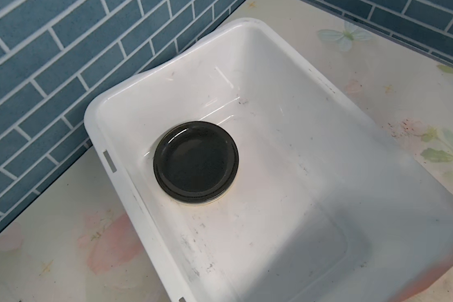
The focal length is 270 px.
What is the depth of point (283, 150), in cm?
50.4
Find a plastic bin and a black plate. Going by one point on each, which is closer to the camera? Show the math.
Plastic bin: at (122, 186), depth ≈ 35.0 cm
Black plate: at (196, 163), depth ≈ 49.2 cm
Comparison: 35.0 < 49.2
Answer: plastic bin
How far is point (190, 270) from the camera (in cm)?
43.4
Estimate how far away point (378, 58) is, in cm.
57.8
